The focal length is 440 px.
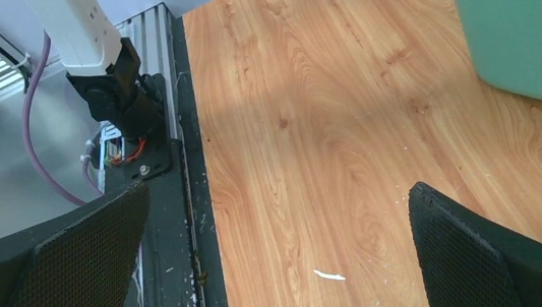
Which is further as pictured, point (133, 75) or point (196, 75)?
point (196, 75)

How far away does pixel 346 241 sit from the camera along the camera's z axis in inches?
17.61

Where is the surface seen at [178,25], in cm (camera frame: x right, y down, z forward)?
(-16.7, -23.1, 79.2)

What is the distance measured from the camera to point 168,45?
2.513ft

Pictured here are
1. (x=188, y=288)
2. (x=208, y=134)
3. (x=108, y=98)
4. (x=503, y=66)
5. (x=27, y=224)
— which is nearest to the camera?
(x=503, y=66)

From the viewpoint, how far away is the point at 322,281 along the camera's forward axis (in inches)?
17.16

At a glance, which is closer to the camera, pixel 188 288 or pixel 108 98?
pixel 188 288

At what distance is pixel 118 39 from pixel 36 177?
29.9 cm

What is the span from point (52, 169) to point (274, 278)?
42.7cm

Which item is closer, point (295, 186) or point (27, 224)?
point (295, 186)

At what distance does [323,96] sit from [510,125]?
0.22 m

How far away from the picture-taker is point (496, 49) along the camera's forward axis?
402 mm

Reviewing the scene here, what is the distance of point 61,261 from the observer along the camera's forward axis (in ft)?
0.32

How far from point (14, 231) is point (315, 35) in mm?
518

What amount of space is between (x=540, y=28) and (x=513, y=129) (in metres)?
0.12

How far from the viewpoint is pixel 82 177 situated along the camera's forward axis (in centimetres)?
65.5

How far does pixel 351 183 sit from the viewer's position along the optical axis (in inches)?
18.91

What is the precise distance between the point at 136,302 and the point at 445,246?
0.46 metres

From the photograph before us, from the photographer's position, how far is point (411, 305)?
39.1 cm

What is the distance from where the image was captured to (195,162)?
23.33 inches

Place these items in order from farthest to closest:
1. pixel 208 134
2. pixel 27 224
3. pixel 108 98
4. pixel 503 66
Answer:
1. pixel 27 224
2. pixel 208 134
3. pixel 108 98
4. pixel 503 66

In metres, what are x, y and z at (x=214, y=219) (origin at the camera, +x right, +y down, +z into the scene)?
(-0.067, 0.078, 0.531)

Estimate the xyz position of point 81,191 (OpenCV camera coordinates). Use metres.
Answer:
(-0.268, 0.054, 0.638)
